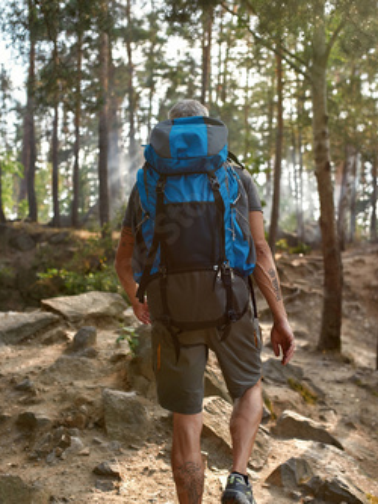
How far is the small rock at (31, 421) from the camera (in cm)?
469.7
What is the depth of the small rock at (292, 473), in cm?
417.6
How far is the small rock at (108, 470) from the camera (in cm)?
388.4
